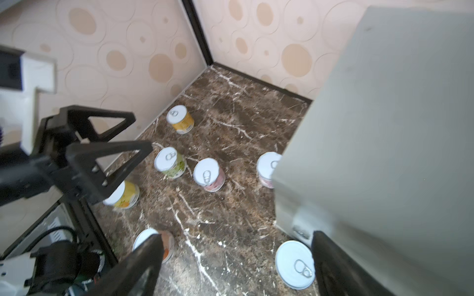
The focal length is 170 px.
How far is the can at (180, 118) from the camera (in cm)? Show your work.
Actual span ≈ 7.0 cm
Edges: (172, 126), (188, 112)
Span in the image = √((188 - 172)² + (126 - 112)²) = 21 px
Distance from the camera = focal length · actual span / span in the image = 170 · 7.0 / 21 = 56.7 cm
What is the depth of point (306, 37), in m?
0.457
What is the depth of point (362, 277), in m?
0.061
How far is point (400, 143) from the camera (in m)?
0.107
